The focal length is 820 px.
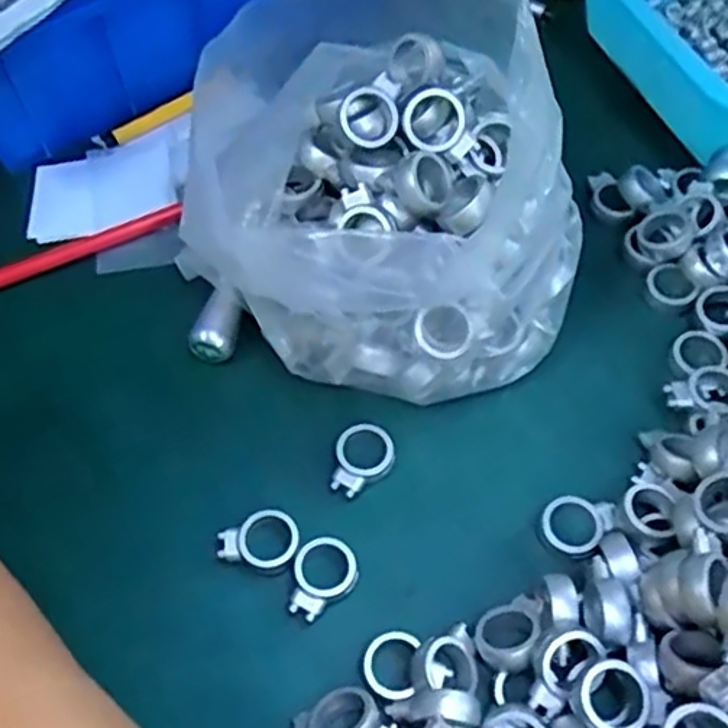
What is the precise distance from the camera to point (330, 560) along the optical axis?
338 millimetres

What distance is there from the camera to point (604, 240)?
430 mm

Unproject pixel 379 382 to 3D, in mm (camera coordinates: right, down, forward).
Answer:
(7, 9, 368)

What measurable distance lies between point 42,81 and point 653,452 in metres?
0.398

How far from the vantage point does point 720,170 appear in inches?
16.29

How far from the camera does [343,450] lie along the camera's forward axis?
36.2 centimetres

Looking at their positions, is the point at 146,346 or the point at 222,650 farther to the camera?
the point at 146,346

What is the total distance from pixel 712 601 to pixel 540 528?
0.079 metres

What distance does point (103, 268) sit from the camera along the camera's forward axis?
431 millimetres

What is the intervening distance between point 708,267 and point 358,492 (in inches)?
7.83

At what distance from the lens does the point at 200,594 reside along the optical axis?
1.122 feet

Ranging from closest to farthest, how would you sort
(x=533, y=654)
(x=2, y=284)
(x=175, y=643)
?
(x=533, y=654)
(x=175, y=643)
(x=2, y=284)

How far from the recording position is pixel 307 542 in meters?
0.341

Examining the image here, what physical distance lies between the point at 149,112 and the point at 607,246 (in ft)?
0.877

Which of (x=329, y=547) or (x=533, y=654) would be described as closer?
(x=533, y=654)

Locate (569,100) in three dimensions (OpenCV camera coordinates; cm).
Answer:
(13.8, -17.6, 55.4)

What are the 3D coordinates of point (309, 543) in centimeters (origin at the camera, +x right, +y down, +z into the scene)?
(-2.3, 7.5, 34.0)

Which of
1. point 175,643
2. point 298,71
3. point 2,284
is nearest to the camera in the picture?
point 175,643

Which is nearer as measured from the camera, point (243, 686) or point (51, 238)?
point (243, 686)

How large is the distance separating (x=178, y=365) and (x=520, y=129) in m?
0.191

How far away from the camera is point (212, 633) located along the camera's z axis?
334 millimetres

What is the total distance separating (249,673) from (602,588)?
143 mm

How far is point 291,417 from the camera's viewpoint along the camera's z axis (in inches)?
14.82
